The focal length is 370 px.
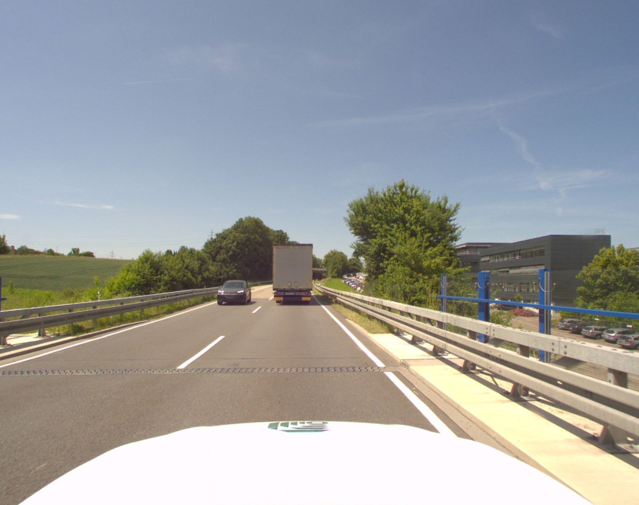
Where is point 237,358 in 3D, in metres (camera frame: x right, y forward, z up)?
(-1.63, 7.10, -2.07)

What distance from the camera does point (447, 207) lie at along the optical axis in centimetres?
2877

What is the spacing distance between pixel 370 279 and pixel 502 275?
64.1 metres

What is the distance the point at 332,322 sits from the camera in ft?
43.3

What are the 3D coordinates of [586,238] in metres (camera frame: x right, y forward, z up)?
(45.32, 67.16, 2.21)

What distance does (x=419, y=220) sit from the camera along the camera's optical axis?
2681 cm

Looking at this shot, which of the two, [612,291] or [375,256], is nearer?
[375,256]

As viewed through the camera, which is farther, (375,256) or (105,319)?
(375,256)

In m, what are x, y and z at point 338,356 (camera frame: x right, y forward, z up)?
(0.37, 7.22, -2.04)

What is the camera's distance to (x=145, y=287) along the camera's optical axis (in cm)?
4650

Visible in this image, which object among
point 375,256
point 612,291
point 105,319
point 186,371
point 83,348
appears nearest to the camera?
point 186,371

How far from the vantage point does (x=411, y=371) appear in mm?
6012

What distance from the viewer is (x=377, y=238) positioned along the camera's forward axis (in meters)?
29.6

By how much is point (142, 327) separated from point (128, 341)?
2943 mm

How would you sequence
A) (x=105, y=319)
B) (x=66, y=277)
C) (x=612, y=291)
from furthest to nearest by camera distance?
1. (x=66, y=277)
2. (x=612, y=291)
3. (x=105, y=319)

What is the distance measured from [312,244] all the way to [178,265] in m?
35.3

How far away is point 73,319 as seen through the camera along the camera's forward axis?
10242 mm

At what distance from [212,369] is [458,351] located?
3.96 meters

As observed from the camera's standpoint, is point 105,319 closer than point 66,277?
Yes

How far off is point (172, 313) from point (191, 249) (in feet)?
160

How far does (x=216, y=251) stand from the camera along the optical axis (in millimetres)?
70172

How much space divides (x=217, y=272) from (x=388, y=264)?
4685cm

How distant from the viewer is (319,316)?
15727 millimetres
